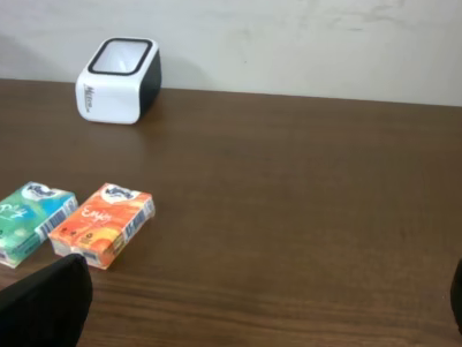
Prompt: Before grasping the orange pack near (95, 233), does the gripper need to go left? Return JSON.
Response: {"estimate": true}

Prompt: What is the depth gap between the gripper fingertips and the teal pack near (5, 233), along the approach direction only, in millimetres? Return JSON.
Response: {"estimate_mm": 167}

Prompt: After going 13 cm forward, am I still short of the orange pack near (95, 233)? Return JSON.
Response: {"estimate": true}

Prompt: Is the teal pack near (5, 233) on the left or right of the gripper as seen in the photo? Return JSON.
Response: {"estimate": "left"}

